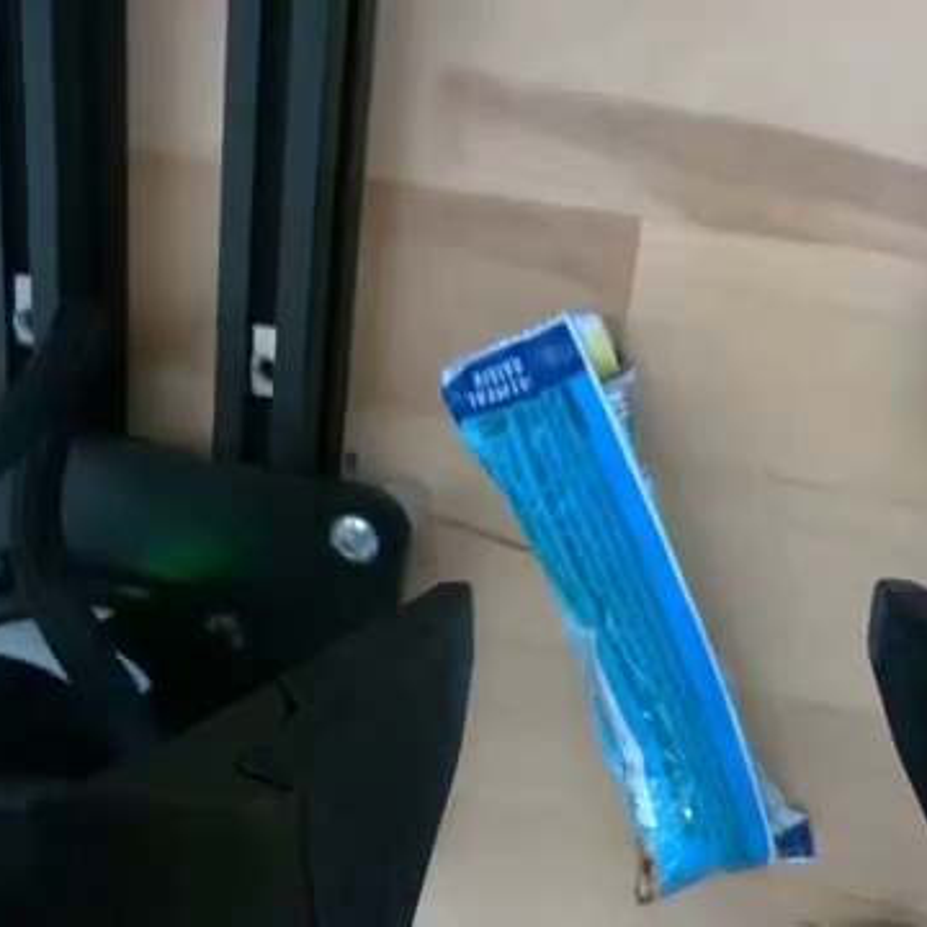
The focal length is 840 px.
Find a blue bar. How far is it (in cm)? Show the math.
Pixel: (624, 619)
Edge pixels: (518, 338), (730, 871)
Size in pixels = √((730 − 518)² + (871 − 338)²) = 574 px
Physical size ≈ 11.5 cm
Depth = focal length × physical size ÷ size in pixels = 840 × 11.5 ÷ 574 = 16.8 cm
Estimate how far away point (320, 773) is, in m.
0.063
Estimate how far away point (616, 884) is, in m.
0.195
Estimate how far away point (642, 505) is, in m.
0.159
